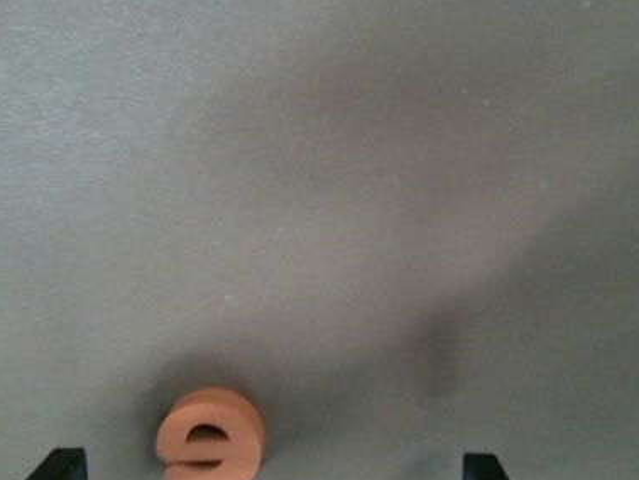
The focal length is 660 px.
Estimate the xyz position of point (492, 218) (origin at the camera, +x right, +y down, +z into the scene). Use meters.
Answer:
(0.039, -0.005, 0.148)

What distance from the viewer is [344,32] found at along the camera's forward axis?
0.14 metres

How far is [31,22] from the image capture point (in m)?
0.14

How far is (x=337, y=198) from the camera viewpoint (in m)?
0.15

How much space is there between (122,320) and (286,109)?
6.4 centimetres

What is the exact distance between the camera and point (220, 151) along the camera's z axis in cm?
14.6

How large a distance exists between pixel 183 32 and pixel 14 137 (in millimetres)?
46

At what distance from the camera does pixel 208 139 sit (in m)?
0.15

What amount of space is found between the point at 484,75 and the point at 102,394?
0.388ft

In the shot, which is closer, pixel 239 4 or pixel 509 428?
pixel 239 4

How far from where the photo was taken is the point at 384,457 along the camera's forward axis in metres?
0.16

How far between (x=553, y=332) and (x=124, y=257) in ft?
0.34

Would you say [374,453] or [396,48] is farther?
[374,453]

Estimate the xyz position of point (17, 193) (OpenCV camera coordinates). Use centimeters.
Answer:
(-7.0, -1.1, 15.1)

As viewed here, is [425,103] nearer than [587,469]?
Yes

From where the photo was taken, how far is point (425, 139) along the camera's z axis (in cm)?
14.4

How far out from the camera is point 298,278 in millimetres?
153

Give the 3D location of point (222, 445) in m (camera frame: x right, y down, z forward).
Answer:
(-0.023, 0.050, 0.158)

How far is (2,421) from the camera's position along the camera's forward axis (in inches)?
6.53

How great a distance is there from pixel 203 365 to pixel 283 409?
22 mm
